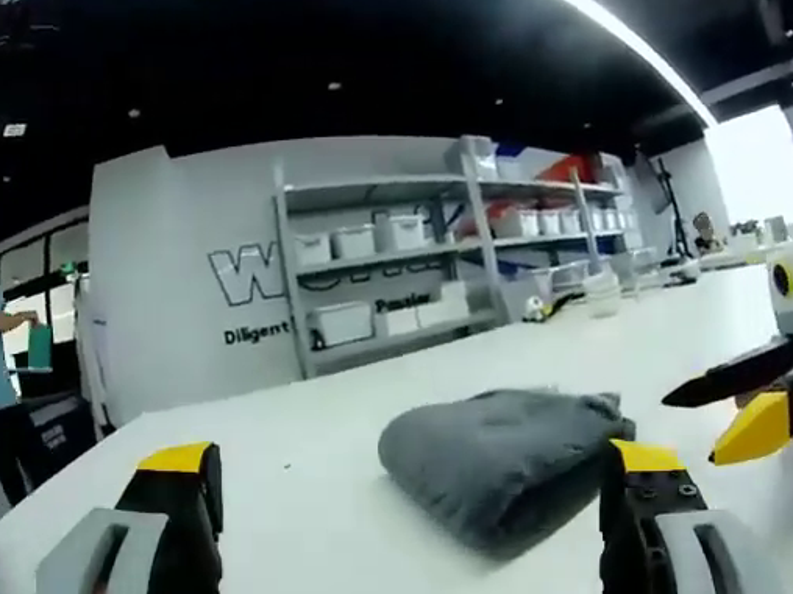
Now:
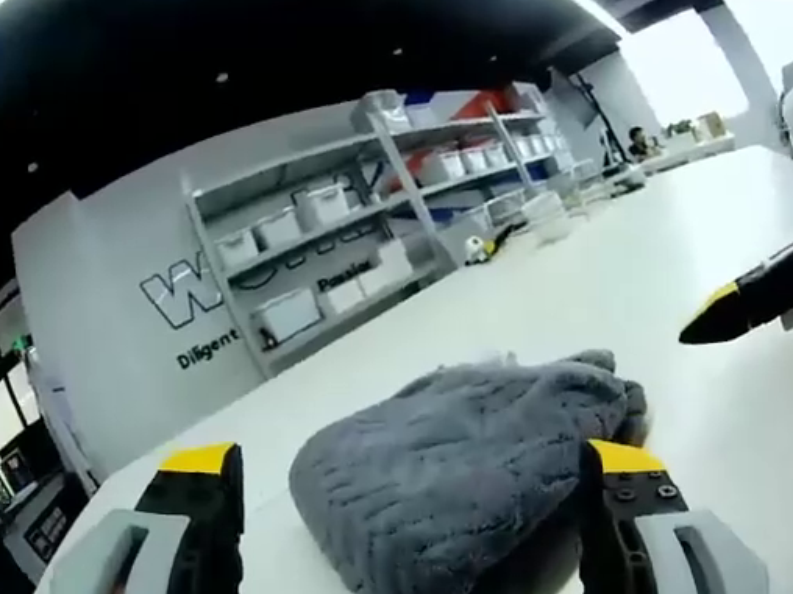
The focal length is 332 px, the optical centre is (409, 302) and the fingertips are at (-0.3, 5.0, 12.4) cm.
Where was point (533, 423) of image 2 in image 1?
[561, 421]
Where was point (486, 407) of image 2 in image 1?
[533, 410]
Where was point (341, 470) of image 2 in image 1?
[432, 429]
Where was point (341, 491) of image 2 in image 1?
[432, 440]
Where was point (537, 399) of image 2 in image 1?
[566, 409]
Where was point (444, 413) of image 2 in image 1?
[507, 409]
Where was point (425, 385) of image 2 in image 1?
[493, 394]
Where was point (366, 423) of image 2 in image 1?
[451, 408]
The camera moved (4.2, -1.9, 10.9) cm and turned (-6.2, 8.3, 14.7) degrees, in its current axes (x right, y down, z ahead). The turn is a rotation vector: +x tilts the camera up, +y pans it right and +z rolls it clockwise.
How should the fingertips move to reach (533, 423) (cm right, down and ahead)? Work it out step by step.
Match in image 1: (561, 421)
Lens distortion: large, but it has little effect on this depth
Without the rotation = (561, 421) rotated by (6.2, -8.3, -14.7) degrees = (522, 344)
Disparity in y = 344 - 423 = -79 px
Pixels from centre = 344 - 302 = 42 px
Depth = (focal length · move down - pixels from centre · move ahead) / disparity = (332 · (-1.9) - 42 · 10.9) / (-79) = (-630.8 - 457.8) / (-79) = -1088.6 / (-79) = 13.8 cm
Right of the camera ≈ 5.7 cm
Down from the camera ≈ 5.6 cm
Offset = (right, down, depth) - fingertips = (5.7, 5.6, 13.8) - (-0.3, 5.0, 12.4) = (6.0, 0.6, 1.4) cm
Between the fingers? no
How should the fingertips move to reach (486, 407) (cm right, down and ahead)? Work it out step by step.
Match in image 1: (533, 410)
Lens distortion: small
Without the rotation = (533, 410) rotated by (6.2, -8.3, -14.7) degrees = (496, 342)
Disparity in y = 342 - 407 = -65 px
Pixels from centre = 342 - 302 = 40 px
Depth = (focal length · move down - pixels from centre · move ahead) / disparity = (332 · (-1.9) - 40 · 10.9) / (-65) = (-630.8 - 436) / (-65) = -1066.8 / (-65) = 16.4 cm
Right of the camera ≈ 4.1 cm
Down from the camera ≈ 5.5 cm
Offset = (right, down, depth) - fingertips = (4.1, 5.5, 16.4) - (-0.3, 5.0, 12.4) = (4.4, 0.5, 4.0) cm
Between the fingers? no
